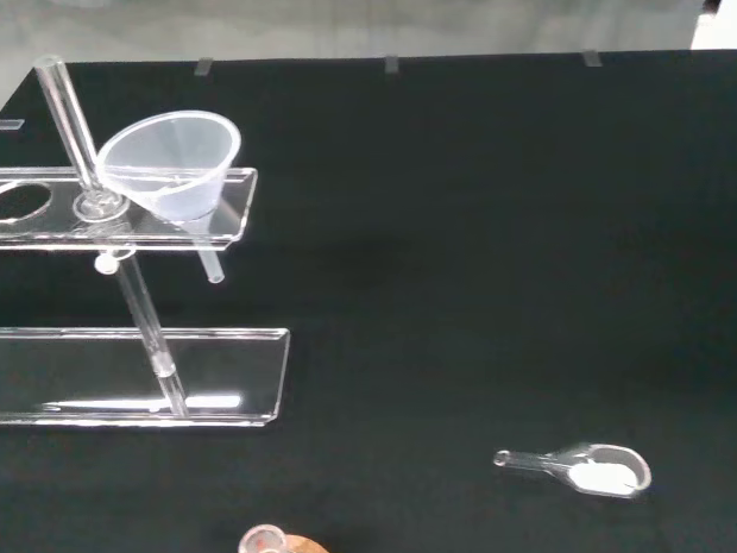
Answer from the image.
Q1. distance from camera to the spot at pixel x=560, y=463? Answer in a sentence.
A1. The spot at pixel x=560, y=463 has a depth from the camera of 0.53 metres.

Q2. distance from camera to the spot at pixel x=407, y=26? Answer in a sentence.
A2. The spot at pixel x=407, y=26 has a depth from the camera of 1.18 metres.

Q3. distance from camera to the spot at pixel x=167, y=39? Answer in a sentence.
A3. The spot at pixel x=167, y=39 has a depth from the camera of 1.20 metres.

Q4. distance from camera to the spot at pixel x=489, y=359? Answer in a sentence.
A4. The spot at pixel x=489, y=359 has a depth from the camera of 0.61 metres.

